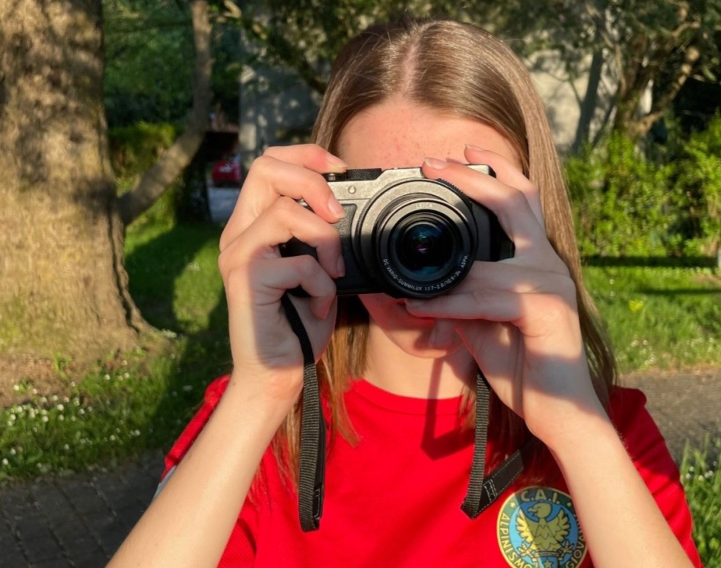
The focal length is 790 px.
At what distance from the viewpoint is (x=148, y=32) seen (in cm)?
1574

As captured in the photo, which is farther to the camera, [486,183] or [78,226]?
[78,226]

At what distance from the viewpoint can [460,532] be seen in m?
1.63

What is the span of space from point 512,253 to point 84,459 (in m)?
3.82

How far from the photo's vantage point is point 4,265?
612cm

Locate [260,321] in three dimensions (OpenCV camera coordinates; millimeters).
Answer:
(-206, 78, 1631)

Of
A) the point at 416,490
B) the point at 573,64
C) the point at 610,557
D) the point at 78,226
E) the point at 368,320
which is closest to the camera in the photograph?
the point at 610,557

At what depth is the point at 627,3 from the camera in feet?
23.5

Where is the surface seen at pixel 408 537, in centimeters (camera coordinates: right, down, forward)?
(10, 52, 163)

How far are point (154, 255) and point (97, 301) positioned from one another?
479 centimetres

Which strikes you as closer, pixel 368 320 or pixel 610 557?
pixel 610 557

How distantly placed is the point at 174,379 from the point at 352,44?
418cm

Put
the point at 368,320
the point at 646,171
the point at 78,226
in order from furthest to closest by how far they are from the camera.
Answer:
the point at 646,171
the point at 78,226
the point at 368,320

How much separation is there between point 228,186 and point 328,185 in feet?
86.1

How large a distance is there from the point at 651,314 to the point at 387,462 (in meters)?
6.64

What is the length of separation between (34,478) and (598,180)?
8231 mm

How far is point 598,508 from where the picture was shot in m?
1.44

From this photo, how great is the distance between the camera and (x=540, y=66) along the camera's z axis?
43.9ft

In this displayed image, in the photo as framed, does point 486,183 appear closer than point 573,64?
Yes

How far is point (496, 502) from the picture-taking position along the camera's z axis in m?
1.66

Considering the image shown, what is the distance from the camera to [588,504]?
146 centimetres

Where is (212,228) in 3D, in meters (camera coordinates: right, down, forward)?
(-2.65, -0.99, 14.08)

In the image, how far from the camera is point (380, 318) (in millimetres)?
1849
